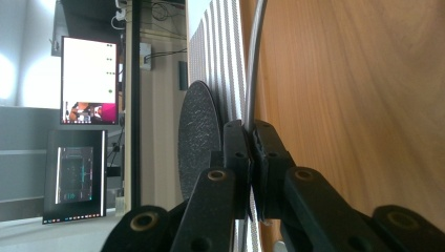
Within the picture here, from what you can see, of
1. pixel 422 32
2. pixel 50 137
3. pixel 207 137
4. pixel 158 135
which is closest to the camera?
pixel 422 32

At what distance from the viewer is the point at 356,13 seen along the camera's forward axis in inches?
4.66

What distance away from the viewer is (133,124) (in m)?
1.07

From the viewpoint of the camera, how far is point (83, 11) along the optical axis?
62.93 inches

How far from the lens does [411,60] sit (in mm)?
94

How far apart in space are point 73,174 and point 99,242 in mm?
563

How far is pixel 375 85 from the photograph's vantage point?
0.355 ft

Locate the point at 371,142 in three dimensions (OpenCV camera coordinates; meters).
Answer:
(0.073, 0.008, 0.110)

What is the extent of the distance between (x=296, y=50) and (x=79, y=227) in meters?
1.58

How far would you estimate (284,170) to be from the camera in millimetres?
76

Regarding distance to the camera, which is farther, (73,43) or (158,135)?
(73,43)

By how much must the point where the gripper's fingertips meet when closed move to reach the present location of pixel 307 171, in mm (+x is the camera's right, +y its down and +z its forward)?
(17, 8, -40)

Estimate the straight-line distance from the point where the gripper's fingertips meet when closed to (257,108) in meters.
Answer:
0.10

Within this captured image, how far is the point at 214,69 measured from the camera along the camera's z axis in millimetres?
321

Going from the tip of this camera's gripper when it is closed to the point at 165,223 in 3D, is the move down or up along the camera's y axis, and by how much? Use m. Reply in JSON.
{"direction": "down", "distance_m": 0.017}

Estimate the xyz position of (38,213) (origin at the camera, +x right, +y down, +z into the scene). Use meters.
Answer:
(-1.334, 0.643, 1.636)

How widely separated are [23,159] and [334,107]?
2127 mm

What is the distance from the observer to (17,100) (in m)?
3.12

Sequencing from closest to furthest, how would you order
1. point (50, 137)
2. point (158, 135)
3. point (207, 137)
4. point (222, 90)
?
point (222, 90), point (207, 137), point (158, 135), point (50, 137)

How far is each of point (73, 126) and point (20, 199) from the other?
64.9 cm

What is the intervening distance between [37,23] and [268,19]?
4468 millimetres

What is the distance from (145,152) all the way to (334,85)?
1.34 metres

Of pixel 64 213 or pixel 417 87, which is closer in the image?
pixel 417 87

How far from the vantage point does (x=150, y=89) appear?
142.7 centimetres

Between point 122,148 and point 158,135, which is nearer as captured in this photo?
point 158,135

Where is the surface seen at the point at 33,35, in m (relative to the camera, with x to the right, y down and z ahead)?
(-2.789, -1.328, 3.326)

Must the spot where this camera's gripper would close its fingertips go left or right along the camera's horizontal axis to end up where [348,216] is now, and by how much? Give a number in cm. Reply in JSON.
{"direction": "right", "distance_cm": 1.9}
